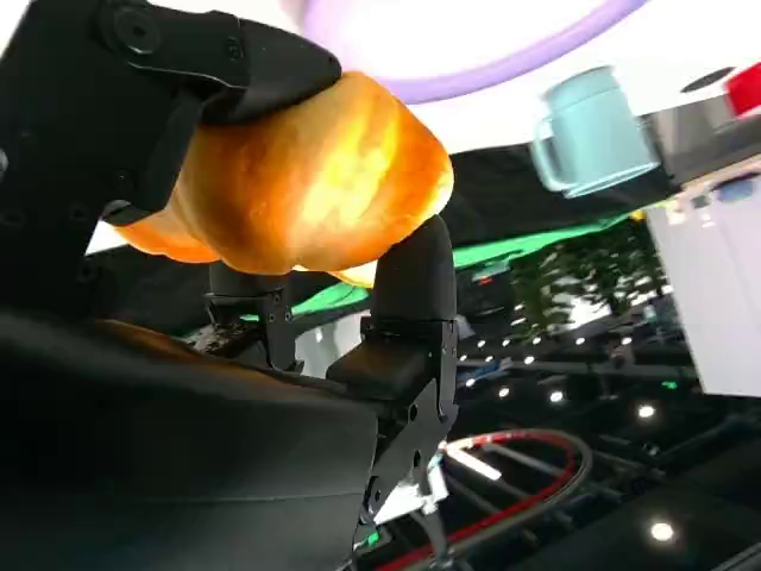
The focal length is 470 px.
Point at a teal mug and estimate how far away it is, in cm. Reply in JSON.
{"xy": [601, 143], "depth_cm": 39.8}
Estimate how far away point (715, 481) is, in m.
3.531
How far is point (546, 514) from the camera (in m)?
4.009
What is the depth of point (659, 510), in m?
3.487
